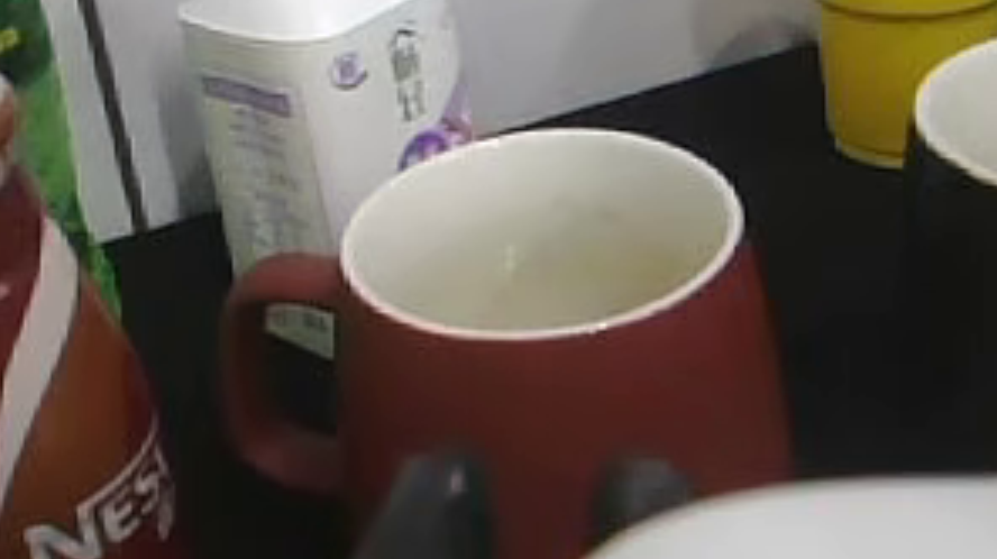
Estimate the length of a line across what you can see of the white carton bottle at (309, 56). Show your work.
Real size ≈ 6.3 cm
Endpoints: (198, 80), (452, 26)
Size in pixels = √((452 − 198)² + (80 − 26)²) = 260 px
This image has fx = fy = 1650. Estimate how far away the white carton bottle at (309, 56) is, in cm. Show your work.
Distance = focal length × real size / size in pixels = 1650 × 6.3 / 260 = 40.0 cm
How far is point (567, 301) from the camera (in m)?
0.340
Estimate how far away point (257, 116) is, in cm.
39.8
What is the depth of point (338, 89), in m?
0.388
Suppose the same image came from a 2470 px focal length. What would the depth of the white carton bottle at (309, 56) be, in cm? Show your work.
Distance = focal length × real size / size in pixels = 2470 × 6.3 / 260 = 59.9 cm
